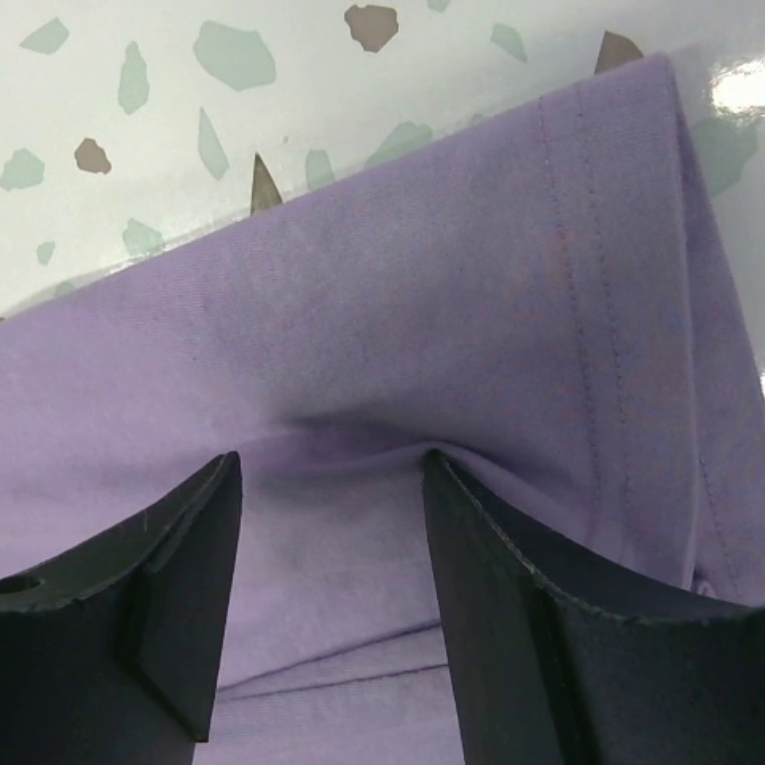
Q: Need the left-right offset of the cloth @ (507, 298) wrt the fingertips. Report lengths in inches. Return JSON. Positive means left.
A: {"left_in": -1.4}
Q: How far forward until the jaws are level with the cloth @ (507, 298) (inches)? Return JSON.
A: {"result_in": 0.7}
